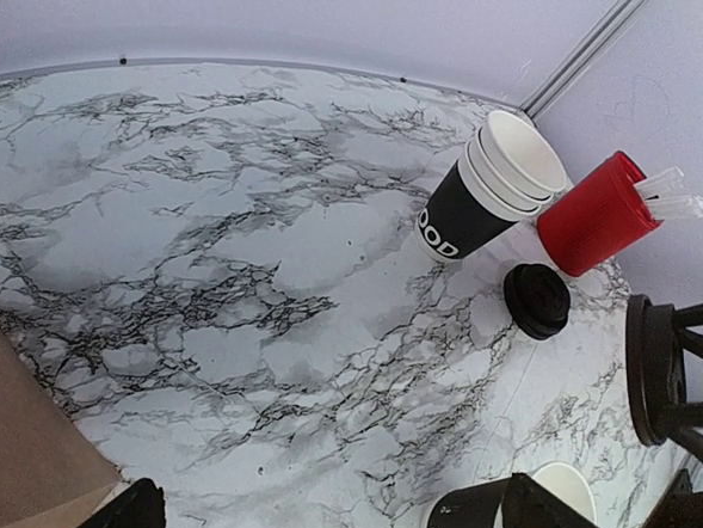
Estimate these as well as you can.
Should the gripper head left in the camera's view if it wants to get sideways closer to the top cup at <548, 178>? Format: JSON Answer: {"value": "no"}
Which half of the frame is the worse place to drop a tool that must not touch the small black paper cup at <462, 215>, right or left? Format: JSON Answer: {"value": "right"}
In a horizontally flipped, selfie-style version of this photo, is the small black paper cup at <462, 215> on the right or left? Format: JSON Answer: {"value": "left"}
